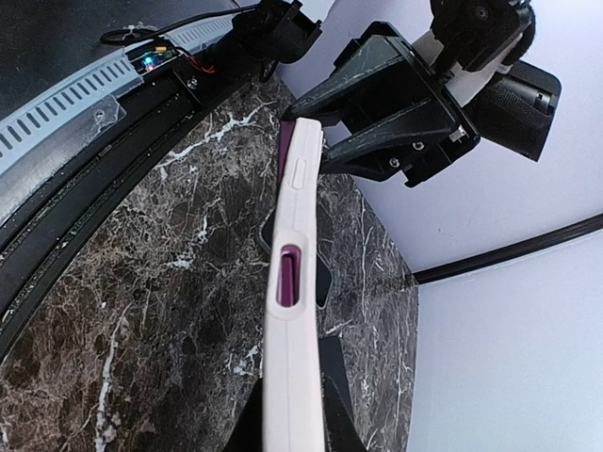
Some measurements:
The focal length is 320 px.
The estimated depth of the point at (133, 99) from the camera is 29 cm.
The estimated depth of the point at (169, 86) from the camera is 34 cm.
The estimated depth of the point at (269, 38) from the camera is 33 cm.
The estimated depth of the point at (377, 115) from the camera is 19 cm.
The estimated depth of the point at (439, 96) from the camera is 16 cm.
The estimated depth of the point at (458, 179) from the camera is 68 cm.
